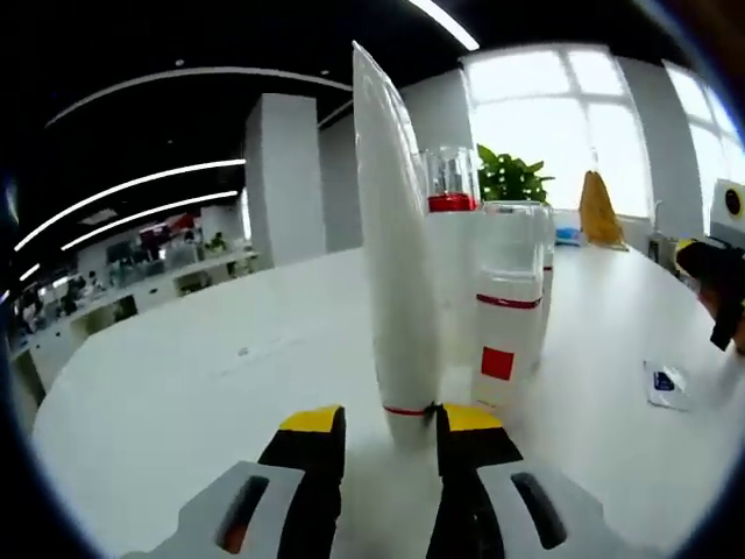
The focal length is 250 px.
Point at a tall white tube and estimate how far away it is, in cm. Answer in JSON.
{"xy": [389, 163], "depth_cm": 7.3}
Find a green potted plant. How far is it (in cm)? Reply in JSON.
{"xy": [508, 177], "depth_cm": 70.7}
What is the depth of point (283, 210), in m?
2.28
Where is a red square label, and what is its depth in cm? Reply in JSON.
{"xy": [495, 361], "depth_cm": 10.2}
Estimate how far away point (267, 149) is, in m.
2.00
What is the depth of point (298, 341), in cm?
26.2
